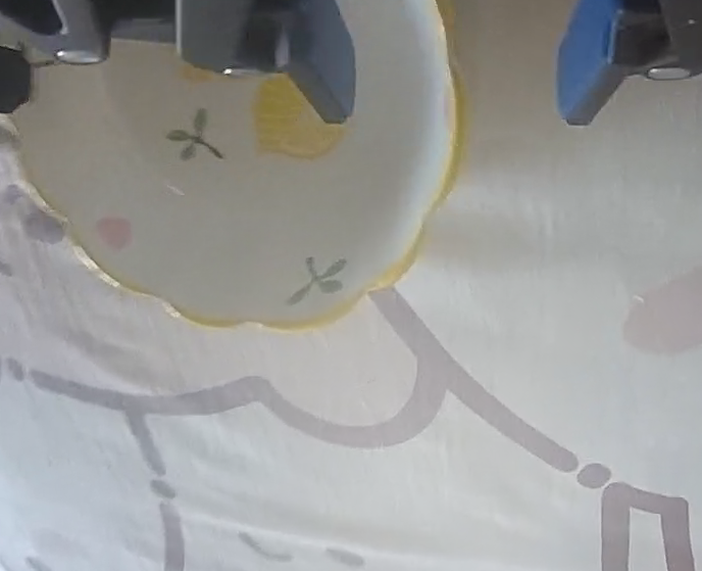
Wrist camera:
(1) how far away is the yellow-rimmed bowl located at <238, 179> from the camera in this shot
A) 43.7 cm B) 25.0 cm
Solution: B
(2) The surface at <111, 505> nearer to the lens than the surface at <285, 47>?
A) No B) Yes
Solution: A
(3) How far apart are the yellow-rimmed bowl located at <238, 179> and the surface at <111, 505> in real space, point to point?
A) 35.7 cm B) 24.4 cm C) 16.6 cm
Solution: B
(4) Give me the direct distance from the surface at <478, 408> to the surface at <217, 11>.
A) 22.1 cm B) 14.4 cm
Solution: A
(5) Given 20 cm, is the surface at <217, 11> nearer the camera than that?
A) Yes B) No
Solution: A
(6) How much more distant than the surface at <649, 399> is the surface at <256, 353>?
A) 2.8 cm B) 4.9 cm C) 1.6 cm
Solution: B
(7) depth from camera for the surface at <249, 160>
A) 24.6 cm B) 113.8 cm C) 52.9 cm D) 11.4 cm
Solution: A
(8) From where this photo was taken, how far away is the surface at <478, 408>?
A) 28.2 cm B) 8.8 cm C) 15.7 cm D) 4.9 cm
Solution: A
